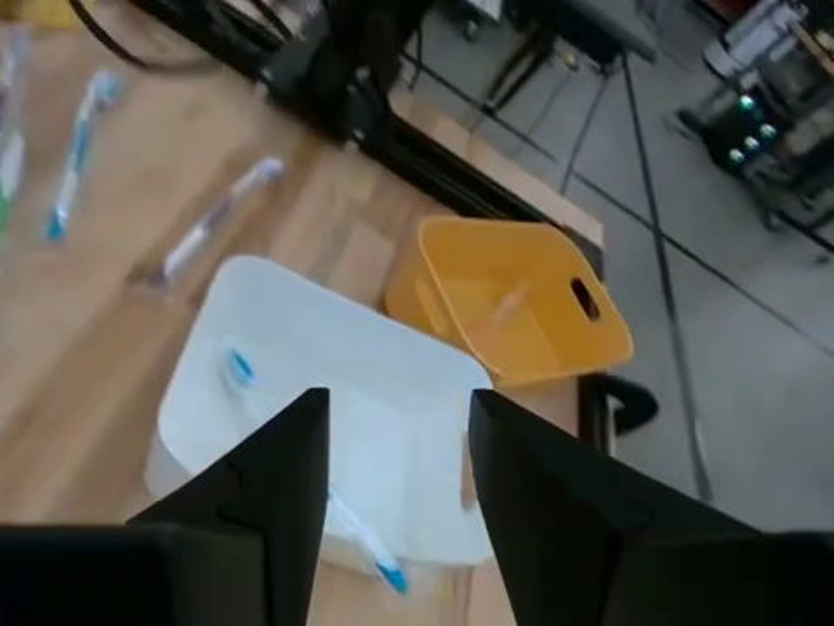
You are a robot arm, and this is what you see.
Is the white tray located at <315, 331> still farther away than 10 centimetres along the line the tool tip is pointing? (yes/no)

Yes.

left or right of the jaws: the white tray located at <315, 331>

Left.

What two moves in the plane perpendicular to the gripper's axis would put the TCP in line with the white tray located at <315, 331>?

3.3 centimetres to the left; 8.8 centimetres down.

